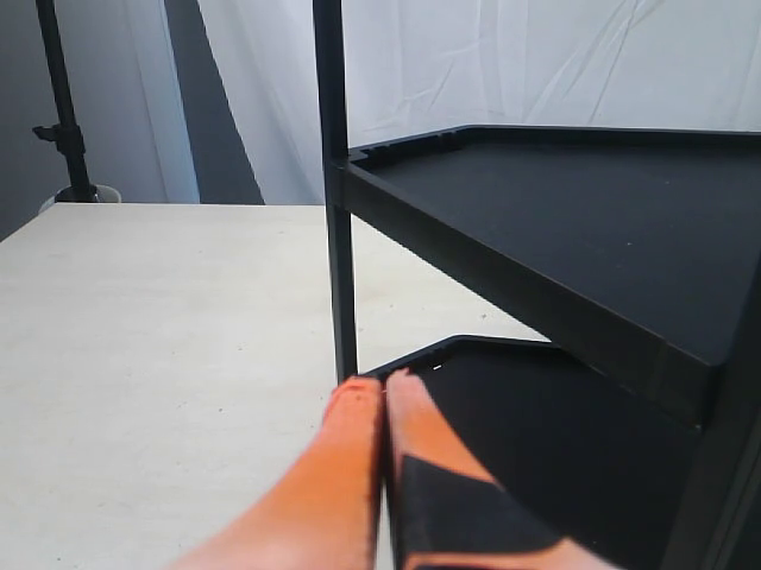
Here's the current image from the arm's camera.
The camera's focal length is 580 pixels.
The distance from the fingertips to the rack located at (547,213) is 18.0 cm.
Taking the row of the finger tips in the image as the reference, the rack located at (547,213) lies above it.
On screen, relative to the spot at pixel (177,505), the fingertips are higher.
